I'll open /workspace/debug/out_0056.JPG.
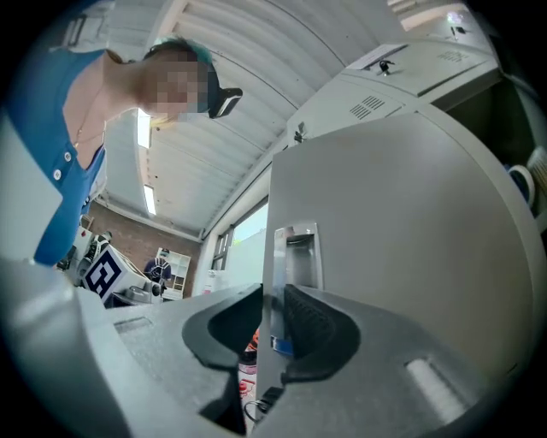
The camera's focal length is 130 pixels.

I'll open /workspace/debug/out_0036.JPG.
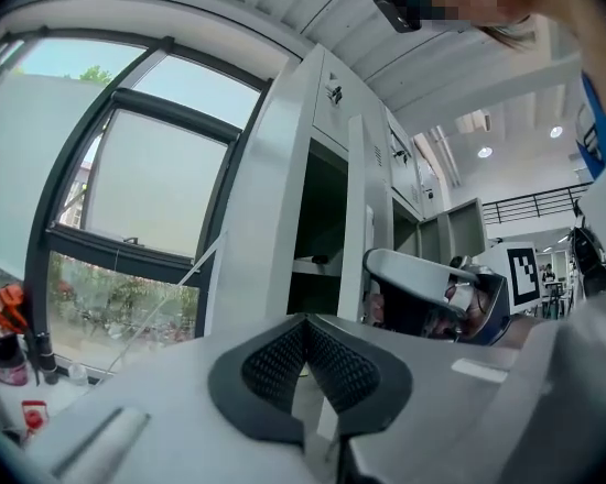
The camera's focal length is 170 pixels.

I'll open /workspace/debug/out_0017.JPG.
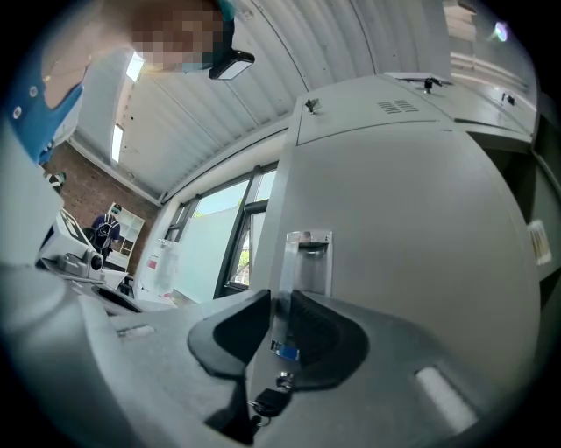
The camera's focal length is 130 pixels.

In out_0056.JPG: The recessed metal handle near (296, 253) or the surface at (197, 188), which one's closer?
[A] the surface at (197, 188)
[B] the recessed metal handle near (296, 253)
[B]
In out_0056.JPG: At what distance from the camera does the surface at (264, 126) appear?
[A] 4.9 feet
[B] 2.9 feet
[A]
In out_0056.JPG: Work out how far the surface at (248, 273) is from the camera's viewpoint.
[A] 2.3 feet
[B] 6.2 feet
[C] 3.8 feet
[B]
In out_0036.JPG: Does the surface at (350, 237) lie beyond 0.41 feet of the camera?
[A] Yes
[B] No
[A]
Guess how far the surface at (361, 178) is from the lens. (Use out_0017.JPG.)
0.4 feet.
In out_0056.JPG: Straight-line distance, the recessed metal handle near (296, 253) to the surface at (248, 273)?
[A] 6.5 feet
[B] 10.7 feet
[A]
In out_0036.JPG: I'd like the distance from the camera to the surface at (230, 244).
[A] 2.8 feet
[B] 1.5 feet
[B]
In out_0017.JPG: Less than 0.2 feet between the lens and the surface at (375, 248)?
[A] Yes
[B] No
[B]
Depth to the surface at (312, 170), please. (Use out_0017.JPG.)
0.5 feet.
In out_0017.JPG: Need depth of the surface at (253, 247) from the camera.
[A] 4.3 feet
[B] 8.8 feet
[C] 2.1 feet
[A]
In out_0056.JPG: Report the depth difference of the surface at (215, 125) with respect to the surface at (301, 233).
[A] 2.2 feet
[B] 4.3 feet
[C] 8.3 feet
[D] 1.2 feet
[B]
